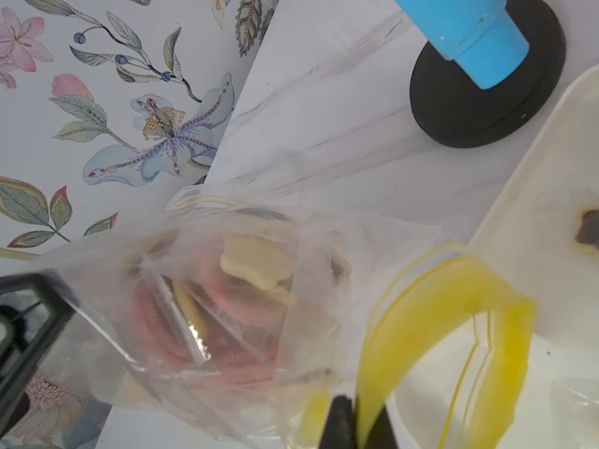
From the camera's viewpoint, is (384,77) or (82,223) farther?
(82,223)

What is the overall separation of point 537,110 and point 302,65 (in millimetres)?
301

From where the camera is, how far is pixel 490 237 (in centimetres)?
22.3

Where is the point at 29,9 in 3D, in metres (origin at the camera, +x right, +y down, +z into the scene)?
(-0.300, -0.228, 0.469)

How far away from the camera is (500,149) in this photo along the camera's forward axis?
23.6 centimetres

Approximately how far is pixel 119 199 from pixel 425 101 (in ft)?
1.478

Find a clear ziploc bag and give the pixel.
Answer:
[227,290]

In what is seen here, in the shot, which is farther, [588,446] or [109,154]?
[109,154]

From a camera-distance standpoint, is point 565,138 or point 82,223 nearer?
point 565,138

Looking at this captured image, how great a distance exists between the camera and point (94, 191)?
55.4cm

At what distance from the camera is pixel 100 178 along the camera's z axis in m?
0.553

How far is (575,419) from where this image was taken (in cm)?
16.9

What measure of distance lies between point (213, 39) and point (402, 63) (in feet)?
1.141

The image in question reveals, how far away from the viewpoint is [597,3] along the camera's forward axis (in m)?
0.212

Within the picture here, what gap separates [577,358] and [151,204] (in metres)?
0.551

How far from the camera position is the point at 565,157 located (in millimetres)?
203

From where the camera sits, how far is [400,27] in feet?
1.134

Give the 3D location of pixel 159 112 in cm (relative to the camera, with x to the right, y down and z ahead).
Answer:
(-19.2, -14.8, 56.8)
